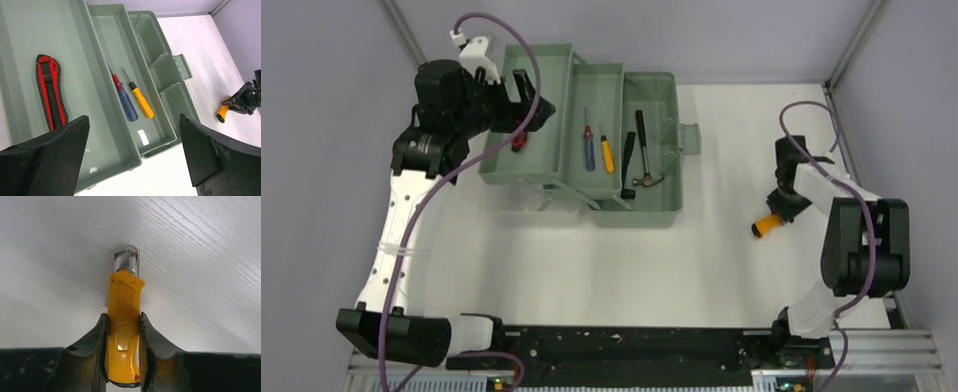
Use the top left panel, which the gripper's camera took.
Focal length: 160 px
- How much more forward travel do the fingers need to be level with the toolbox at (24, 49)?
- 16.7 cm.
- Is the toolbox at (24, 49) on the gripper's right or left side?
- Left.
